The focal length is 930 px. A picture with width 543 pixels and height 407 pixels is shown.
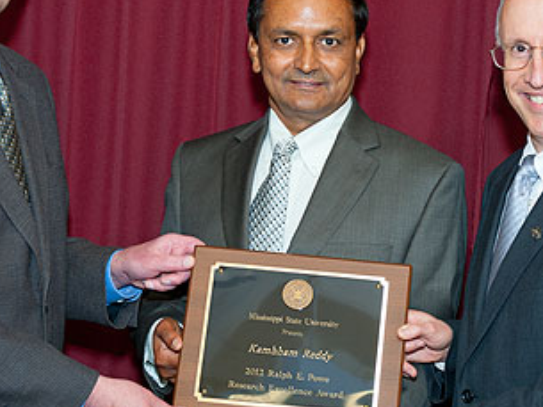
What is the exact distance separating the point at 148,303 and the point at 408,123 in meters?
1.20

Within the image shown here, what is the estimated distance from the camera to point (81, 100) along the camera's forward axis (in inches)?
135

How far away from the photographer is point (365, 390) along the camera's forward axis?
219cm

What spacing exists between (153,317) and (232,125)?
3.35 feet

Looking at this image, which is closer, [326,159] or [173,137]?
[326,159]

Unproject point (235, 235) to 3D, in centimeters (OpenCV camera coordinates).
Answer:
(-9, 8, 248)

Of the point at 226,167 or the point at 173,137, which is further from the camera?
the point at 173,137

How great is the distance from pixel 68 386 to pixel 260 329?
18.1 inches

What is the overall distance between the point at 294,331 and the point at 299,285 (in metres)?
0.11

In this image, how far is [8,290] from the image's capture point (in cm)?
215

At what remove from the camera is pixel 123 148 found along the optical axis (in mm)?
3428

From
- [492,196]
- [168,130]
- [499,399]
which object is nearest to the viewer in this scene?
[499,399]

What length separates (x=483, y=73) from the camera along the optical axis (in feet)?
10.8

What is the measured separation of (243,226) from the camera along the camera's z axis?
2488mm

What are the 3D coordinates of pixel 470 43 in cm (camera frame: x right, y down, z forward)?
(70, -56, 328)

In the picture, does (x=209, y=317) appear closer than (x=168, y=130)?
Yes

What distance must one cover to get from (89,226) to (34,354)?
138cm

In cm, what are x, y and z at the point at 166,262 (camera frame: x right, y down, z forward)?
(-28, 16, 248)

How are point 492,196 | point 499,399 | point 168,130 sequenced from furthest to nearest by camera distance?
point 168,130 → point 492,196 → point 499,399

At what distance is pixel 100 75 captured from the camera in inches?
134

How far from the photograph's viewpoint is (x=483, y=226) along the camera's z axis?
243cm

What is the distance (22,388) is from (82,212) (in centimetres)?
144

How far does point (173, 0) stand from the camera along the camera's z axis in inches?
132
